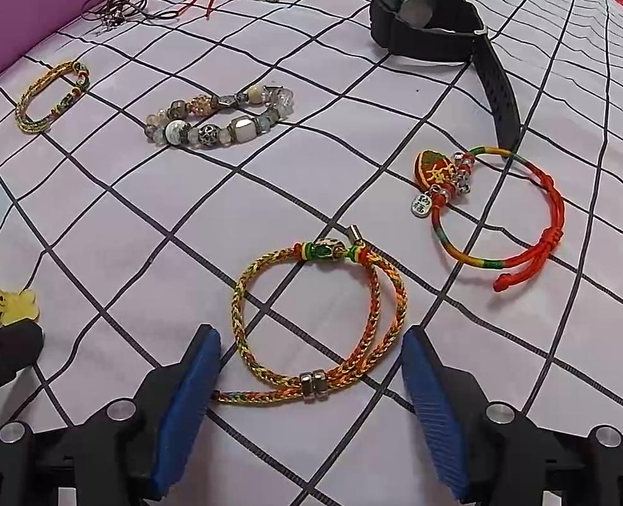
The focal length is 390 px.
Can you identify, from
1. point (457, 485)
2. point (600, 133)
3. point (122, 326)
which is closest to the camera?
point (457, 485)

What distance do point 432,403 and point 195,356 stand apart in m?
0.064

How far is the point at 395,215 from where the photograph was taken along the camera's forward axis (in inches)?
5.71

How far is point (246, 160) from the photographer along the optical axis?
16.3 centimetres

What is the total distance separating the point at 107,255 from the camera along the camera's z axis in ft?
0.456

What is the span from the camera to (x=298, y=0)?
9.99 inches

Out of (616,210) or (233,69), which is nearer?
(616,210)

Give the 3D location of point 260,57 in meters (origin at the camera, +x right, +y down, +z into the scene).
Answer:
(-0.030, -0.117, 0.212)

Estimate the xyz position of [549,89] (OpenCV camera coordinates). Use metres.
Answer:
(0.148, -0.101, 0.193)

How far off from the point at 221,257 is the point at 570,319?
0.131 metres

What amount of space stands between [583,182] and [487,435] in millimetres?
148

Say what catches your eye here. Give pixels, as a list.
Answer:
- red cord bracelet [499,214]
- braided bracelet [321,321]

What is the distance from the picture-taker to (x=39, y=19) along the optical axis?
243 millimetres

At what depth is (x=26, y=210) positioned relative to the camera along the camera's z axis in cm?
15.6

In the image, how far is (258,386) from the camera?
0.370ft

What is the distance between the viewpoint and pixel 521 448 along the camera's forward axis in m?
0.063

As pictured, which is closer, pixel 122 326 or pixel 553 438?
pixel 553 438

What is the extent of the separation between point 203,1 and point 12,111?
173mm
